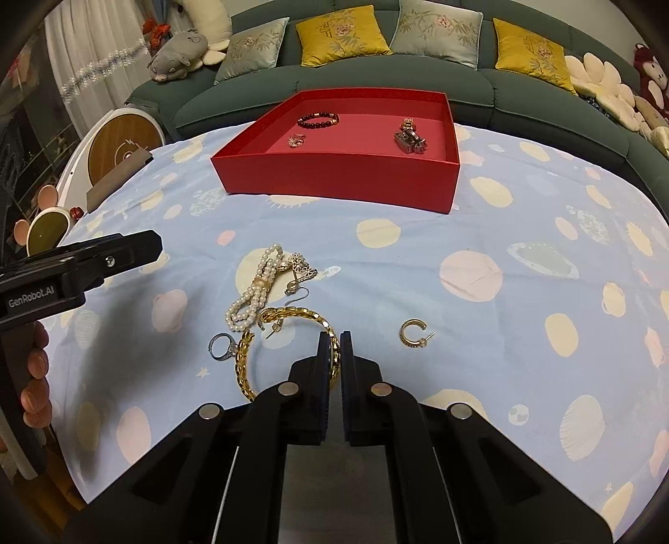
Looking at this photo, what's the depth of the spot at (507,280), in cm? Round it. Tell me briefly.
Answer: It's 16 cm away.
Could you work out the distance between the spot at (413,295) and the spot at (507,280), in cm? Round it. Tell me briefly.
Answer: About 7 cm apart.
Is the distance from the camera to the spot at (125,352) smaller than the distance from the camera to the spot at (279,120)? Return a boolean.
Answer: True
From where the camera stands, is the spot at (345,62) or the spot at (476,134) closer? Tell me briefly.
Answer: The closer one is the spot at (476,134).
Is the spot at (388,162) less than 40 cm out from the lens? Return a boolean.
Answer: True
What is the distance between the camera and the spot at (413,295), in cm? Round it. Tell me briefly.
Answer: I'd estimate 16 cm.
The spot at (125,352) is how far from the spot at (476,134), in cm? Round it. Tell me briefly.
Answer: The distance is about 49 cm.
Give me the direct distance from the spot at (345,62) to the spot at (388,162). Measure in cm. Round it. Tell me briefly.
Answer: Roughly 97 cm in a straight line.
